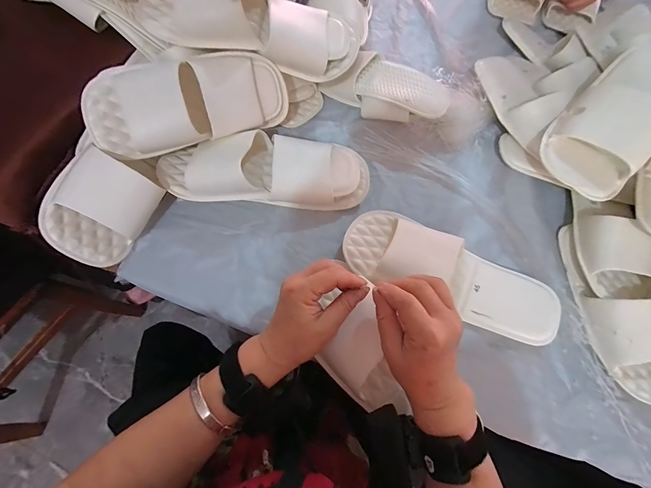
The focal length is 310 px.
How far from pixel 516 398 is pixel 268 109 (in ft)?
1.596

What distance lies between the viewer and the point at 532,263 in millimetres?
422

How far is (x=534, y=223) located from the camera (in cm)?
45.2

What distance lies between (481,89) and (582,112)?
146mm

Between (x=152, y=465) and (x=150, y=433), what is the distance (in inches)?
0.96

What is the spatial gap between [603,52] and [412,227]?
1.640 ft

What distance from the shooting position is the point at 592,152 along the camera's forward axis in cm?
40.2

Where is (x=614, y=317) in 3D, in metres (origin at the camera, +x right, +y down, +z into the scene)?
(0.348, 0.088, 0.366)

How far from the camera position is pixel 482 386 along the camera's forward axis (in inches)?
14.36

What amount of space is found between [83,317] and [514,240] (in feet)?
4.106

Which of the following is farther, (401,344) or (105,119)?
(105,119)

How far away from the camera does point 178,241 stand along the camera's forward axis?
1.378ft

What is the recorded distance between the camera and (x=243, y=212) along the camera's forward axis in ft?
1.422

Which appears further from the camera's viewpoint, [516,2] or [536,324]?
[516,2]

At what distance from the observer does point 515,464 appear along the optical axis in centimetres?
64.6

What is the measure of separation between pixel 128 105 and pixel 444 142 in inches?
17.26

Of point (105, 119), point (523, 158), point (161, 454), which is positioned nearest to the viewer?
point (161, 454)

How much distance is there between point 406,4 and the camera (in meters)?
0.651

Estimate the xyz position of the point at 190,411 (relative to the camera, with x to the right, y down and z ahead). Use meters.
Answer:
(-0.122, 0.152, 0.277)

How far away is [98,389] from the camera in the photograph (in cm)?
97.7

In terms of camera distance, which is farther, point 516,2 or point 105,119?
point 516,2

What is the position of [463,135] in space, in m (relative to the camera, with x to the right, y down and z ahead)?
(0.221, -0.173, 0.490)

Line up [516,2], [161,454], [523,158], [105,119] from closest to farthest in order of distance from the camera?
1. [161,454]
2. [105,119]
3. [523,158]
4. [516,2]
